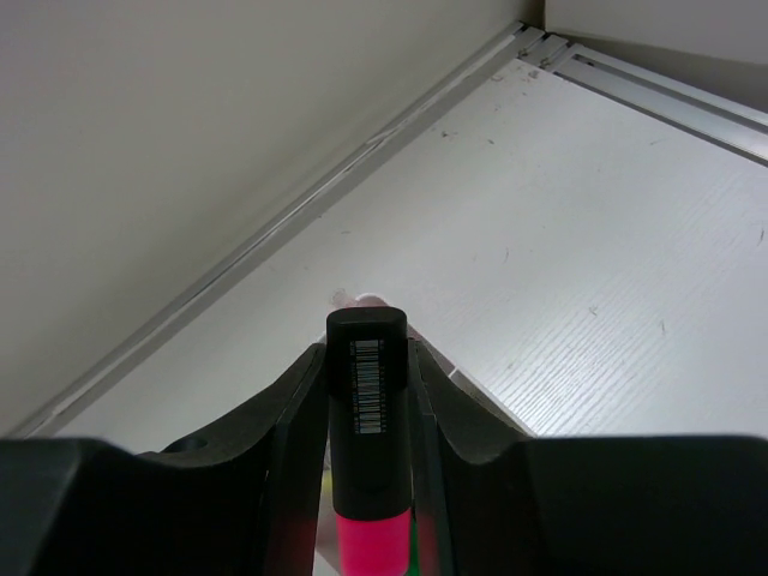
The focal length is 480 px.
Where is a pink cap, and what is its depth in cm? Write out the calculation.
Pixel: (375, 546)
Endpoints: (340, 546), (408, 542)
Size in pixels = sqrt((408 - 340)^2 + (546 - 542)^2) = 68 px
Actual size: about 2.4 cm
Depth = focal length * actual size / size in pixels = 480 * 2.4 / 68 = 16.9 cm
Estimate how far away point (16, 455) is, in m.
0.033
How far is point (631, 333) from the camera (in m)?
0.300
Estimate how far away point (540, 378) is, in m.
0.303
